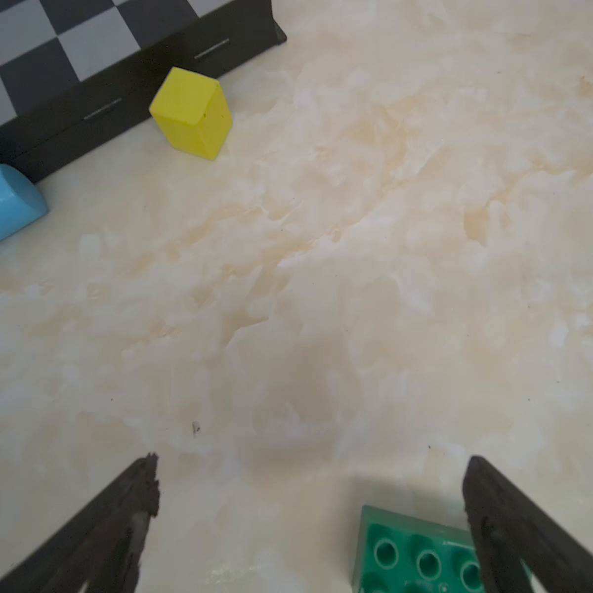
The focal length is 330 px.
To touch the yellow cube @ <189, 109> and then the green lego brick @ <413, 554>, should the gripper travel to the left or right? right
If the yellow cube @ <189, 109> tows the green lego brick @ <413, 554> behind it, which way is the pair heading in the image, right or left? left
